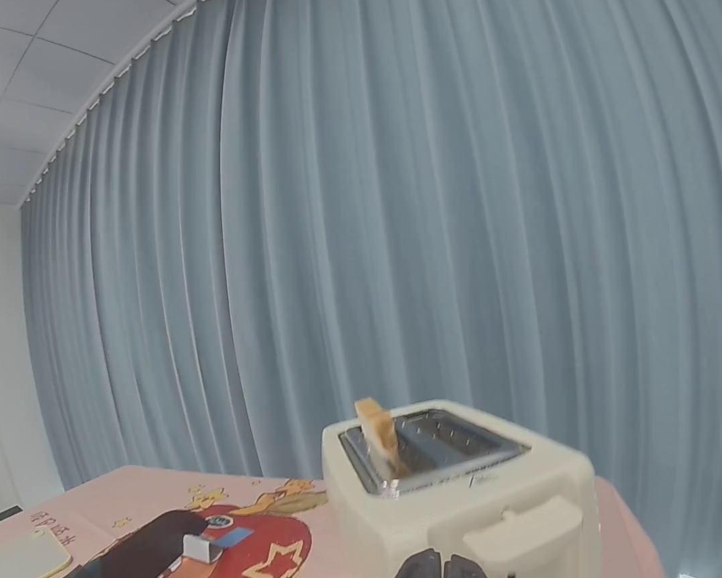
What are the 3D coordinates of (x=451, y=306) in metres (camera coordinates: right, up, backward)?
(0.245, -0.045, -0.940)

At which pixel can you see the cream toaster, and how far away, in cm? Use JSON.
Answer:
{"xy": [488, 534], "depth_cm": 10.7}

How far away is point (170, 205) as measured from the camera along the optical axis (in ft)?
5.114

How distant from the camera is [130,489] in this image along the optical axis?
0.658 meters

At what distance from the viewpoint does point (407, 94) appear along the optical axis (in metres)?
1.077

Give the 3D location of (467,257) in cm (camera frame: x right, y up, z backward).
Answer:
(28.6, 9.5, -94.8)

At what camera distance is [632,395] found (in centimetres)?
71.5

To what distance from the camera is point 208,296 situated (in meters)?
1.385

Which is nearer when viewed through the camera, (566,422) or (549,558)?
(549,558)

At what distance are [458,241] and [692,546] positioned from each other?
123.0 centimetres

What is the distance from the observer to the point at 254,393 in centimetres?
123.9

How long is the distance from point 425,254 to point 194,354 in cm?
102.5

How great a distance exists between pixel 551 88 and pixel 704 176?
0.484 metres

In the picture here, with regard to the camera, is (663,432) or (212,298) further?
(212,298)

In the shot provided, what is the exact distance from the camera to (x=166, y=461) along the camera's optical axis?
1590 millimetres

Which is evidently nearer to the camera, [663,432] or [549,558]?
[549,558]

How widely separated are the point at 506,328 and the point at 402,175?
0.547m

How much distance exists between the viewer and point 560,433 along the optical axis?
0.792m
